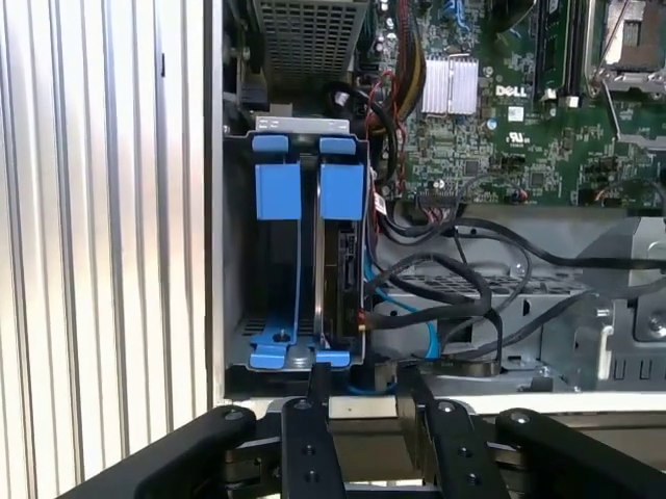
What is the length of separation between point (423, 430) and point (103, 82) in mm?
353

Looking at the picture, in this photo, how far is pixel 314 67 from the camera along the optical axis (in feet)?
0.87

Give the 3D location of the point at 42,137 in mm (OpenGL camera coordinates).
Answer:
(-232, 94, -326)

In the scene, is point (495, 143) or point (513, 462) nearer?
point (513, 462)

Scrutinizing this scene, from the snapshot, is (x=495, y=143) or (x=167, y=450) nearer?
(x=167, y=450)

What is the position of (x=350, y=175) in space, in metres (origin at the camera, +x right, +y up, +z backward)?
(0.009, 0.038, -0.197)

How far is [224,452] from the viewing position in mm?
100

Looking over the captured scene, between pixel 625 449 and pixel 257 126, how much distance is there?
246 mm

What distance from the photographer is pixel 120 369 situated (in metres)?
0.35

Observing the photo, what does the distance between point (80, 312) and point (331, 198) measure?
0.27 metres

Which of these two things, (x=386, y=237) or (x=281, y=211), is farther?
(x=386, y=237)

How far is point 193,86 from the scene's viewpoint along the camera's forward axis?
33.7 centimetres

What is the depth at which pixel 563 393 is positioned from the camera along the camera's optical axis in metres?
0.21

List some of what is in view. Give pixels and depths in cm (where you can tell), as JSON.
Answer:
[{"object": "thin blue wire", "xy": [433, 341]}, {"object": "disk", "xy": [342, 272], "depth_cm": 20.8}]

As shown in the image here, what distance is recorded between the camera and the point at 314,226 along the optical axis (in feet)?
0.69

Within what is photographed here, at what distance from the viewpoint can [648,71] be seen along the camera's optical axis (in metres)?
0.34

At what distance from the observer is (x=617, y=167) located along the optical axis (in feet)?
1.15

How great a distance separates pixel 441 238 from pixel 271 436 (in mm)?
272
